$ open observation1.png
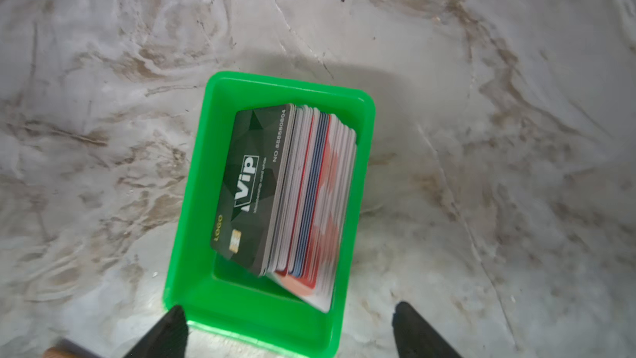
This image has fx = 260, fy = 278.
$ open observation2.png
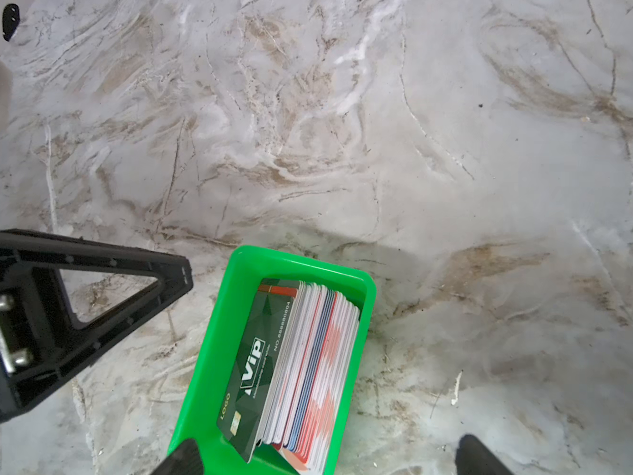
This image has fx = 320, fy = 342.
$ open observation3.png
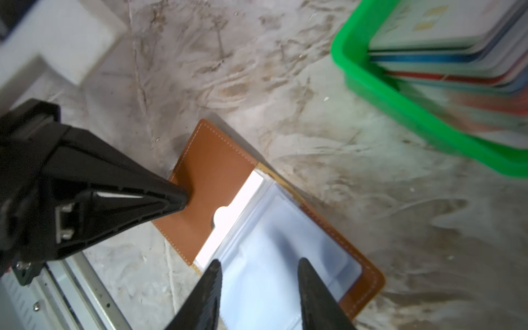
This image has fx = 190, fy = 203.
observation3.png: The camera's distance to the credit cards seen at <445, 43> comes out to 8.1 cm.
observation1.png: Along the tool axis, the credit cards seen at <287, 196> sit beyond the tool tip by 5.8 cm.
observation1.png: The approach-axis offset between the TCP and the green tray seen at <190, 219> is 5.8 cm.
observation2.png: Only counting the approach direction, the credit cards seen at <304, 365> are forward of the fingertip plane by 7.1 cm.
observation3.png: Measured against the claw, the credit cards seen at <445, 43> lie right.
